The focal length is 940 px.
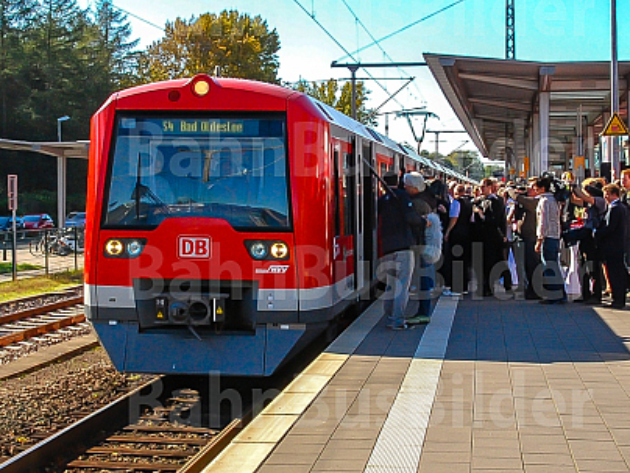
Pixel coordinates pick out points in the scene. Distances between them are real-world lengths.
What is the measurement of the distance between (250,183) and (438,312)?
4.24 metres

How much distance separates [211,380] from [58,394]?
1.48 m

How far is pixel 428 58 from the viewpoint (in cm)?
2132

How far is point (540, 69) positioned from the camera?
2234 centimetres

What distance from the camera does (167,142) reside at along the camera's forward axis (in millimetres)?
8732

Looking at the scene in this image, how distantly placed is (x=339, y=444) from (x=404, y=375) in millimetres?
2174

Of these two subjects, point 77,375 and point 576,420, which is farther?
point 77,375

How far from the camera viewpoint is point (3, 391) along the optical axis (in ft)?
31.6

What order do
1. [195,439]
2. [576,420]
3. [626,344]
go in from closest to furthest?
[576,420] → [195,439] → [626,344]

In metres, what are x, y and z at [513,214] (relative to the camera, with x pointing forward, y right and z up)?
(13.46, 2.86, 0.31)

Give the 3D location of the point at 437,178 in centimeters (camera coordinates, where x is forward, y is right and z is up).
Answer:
(1423, 186, 88)

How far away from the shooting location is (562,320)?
11.1m

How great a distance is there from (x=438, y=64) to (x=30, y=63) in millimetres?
44401

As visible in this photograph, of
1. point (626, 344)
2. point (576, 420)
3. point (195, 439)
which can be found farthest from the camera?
point (626, 344)

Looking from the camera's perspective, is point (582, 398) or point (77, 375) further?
point (77, 375)

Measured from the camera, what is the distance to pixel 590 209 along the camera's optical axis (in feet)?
42.4

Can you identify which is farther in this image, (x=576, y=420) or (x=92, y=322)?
(x=92, y=322)

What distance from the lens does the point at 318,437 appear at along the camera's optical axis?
241 inches

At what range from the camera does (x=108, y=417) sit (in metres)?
8.07

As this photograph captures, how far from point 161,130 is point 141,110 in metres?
0.29

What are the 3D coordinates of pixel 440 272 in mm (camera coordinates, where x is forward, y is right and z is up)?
(14684, 1962, -559)

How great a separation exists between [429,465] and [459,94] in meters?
22.0

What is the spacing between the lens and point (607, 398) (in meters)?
7.04
